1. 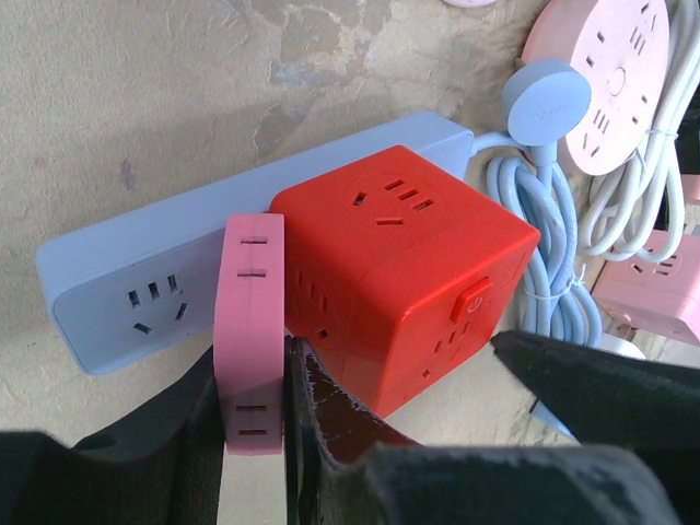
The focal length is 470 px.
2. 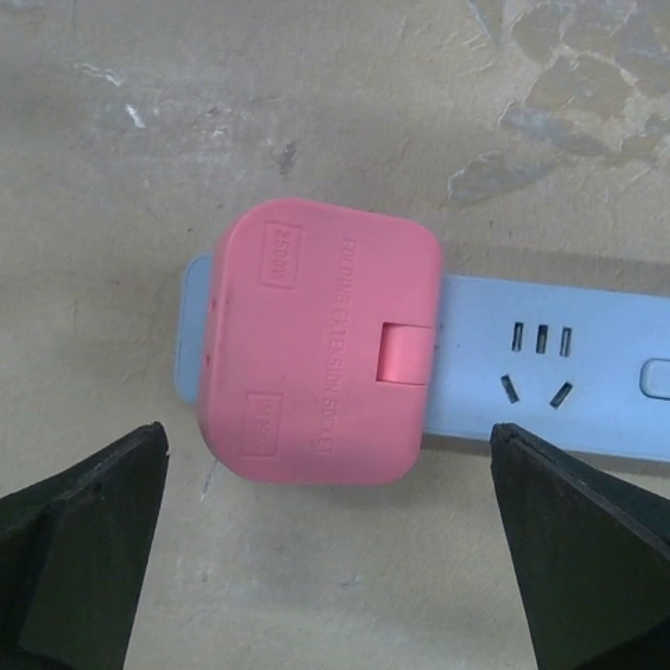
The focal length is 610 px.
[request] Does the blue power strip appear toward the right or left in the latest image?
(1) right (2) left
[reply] 1
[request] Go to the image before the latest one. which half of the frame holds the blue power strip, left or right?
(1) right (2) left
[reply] 2
